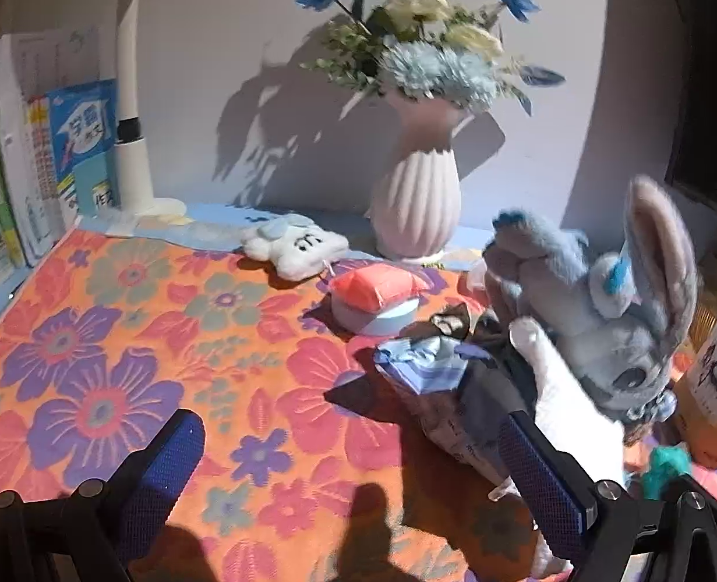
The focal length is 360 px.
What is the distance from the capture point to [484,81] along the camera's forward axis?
258mm

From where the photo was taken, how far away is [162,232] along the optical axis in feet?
1.180

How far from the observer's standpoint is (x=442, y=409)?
0.558 feet

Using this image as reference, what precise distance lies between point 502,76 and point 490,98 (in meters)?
0.121

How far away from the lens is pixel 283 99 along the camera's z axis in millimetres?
407

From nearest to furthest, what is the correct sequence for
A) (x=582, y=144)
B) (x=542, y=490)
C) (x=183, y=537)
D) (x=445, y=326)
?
1. (x=542, y=490)
2. (x=183, y=537)
3. (x=445, y=326)
4. (x=582, y=144)

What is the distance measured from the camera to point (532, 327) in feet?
0.465

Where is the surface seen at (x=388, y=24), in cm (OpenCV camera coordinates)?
(3.2, -27.0, 28.7)

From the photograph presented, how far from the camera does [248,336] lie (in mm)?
248

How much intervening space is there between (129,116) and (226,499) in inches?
17.82

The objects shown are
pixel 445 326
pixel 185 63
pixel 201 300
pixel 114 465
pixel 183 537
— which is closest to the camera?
pixel 183 537

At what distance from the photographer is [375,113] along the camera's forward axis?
41.5 centimetres

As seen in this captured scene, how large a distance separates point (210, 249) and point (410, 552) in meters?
0.324

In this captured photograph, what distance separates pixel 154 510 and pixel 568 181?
0.558m

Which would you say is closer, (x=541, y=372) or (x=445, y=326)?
(x=541, y=372)

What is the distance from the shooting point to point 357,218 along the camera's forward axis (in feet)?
1.558

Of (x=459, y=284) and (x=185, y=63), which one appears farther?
(x=185, y=63)

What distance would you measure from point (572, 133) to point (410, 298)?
0.367m

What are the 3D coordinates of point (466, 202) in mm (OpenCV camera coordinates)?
(151, -124, 473)

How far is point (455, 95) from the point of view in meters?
0.266

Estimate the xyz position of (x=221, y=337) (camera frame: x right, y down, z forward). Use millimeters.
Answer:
(-99, 33, 244)

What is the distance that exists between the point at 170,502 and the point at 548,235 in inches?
6.84
